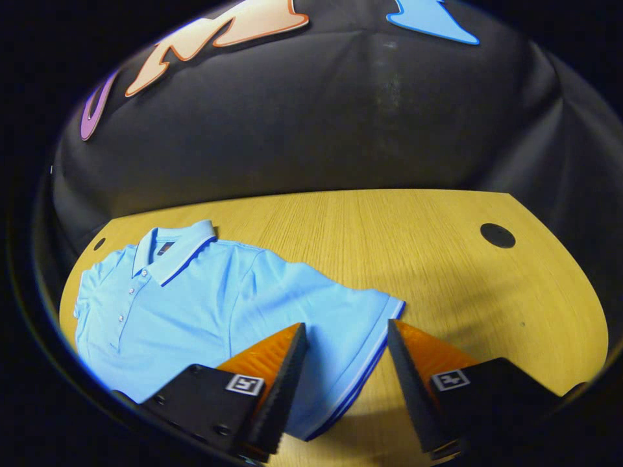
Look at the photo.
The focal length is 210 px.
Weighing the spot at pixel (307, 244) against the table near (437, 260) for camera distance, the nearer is the table near (437, 260).
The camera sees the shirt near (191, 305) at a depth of 16.9 centimeters.
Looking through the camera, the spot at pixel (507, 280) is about 13.1 centimeters away.
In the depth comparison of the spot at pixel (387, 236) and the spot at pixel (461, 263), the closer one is the spot at pixel (461, 263).
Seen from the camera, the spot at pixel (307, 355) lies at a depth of 12.6 centimeters.
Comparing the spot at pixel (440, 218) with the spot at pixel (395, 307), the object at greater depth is the spot at pixel (440, 218).
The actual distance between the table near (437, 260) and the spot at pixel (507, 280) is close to 8.5 centimeters.
